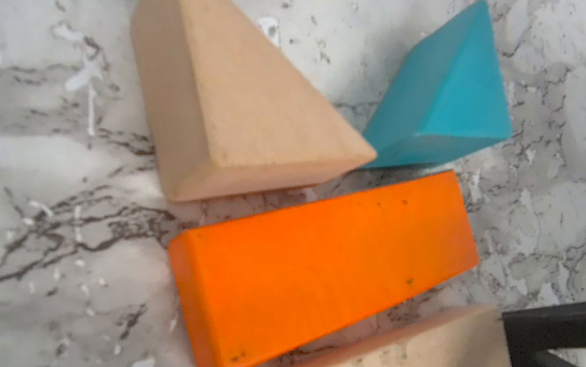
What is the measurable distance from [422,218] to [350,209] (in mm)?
26

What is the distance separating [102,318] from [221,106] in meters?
0.047

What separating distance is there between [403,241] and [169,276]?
0.061 m

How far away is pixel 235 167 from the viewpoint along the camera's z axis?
0.273 ft

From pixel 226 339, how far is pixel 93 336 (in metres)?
0.027

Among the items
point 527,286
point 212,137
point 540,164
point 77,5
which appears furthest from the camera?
point 540,164

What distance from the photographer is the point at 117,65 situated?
10.5 cm

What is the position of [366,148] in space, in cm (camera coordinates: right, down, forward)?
(1.6, -0.7, 10.2)

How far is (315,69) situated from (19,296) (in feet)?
0.311

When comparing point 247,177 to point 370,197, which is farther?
point 370,197

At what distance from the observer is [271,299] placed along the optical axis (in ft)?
0.316

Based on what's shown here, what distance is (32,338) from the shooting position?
82 mm

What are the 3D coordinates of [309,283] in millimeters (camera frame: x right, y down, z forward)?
(4, 22, 103)

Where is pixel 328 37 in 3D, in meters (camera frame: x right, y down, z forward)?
(0.010, -0.040, 0.144)

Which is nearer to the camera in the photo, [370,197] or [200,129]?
[200,129]

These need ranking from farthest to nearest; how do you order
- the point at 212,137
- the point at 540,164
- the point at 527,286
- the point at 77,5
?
the point at 540,164 → the point at 527,286 → the point at 77,5 → the point at 212,137

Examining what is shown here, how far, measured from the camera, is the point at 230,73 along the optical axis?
8.6cm

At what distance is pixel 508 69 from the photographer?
0.200 meters

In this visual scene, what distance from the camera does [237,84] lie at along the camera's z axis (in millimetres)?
86

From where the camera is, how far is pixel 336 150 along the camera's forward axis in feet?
0.317

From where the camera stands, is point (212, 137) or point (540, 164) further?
point (540, 164)

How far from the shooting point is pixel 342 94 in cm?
14.2

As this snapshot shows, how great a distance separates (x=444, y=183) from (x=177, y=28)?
0.087 m
